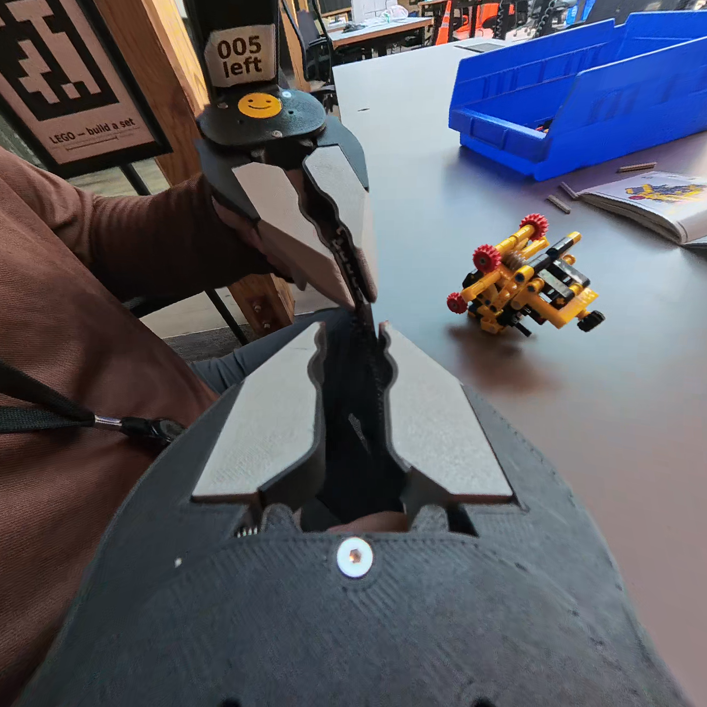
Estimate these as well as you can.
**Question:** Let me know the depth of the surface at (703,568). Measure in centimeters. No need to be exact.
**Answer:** 13

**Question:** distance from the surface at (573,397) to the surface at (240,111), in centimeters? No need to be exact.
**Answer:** 27

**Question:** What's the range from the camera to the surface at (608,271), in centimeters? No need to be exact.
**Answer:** 25

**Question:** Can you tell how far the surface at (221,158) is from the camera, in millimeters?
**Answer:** 163

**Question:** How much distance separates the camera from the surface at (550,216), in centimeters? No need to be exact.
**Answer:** 32

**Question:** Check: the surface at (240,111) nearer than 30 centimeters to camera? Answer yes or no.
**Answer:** Yes.

